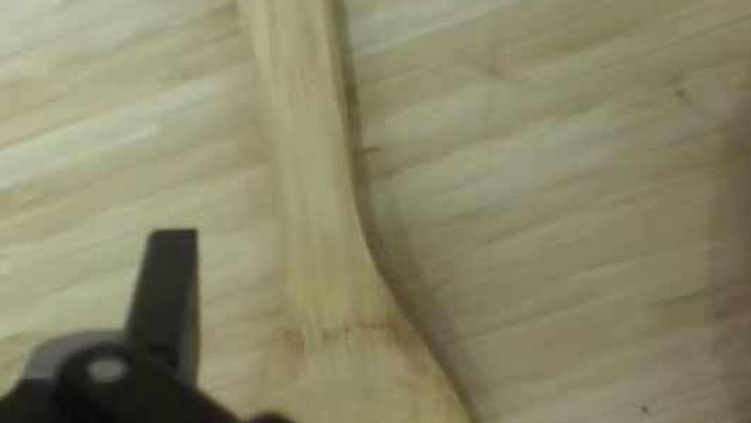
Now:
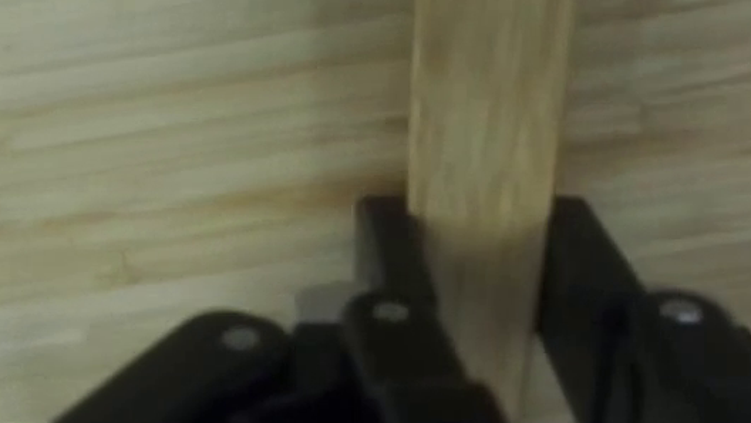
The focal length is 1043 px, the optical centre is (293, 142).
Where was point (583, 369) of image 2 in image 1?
on the gripper
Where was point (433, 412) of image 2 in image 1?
on the gripper
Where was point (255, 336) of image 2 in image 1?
on the gripper
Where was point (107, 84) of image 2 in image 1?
out of view
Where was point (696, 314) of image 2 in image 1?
on the gripper
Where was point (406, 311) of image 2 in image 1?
on the gripper
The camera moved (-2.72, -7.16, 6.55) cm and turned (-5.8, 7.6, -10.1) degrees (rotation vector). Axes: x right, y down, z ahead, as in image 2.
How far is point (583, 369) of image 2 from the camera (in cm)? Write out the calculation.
Match in image 1: it moves with the camera, so can't triangulate
Estimated depth: about 14.5 cm
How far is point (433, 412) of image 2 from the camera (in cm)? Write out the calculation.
Match in image 1: it moves with the camera, so can't triangulate
Estimated depth: about 10.0 cm
